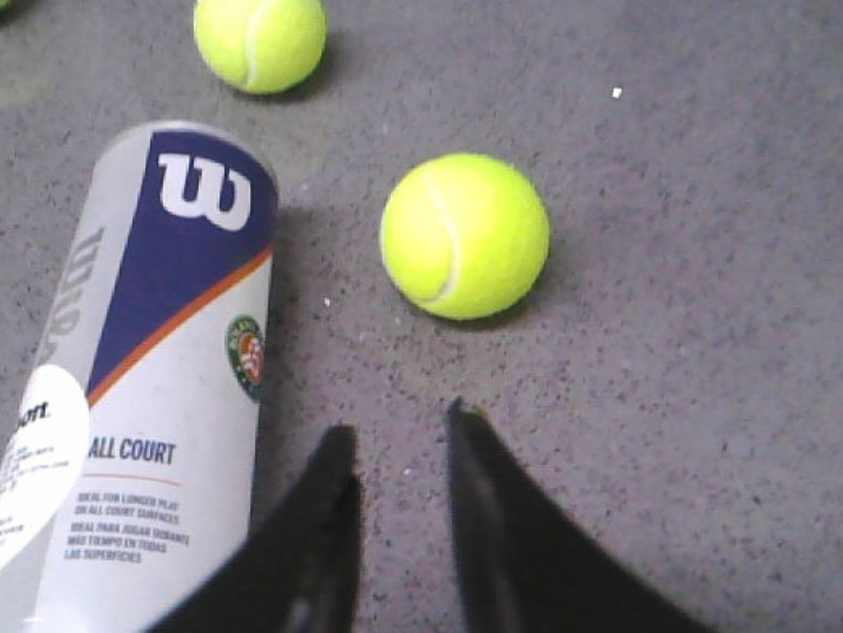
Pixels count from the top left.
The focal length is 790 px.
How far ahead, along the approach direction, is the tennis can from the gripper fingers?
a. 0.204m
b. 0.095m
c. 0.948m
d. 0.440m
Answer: b
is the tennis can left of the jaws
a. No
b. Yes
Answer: b
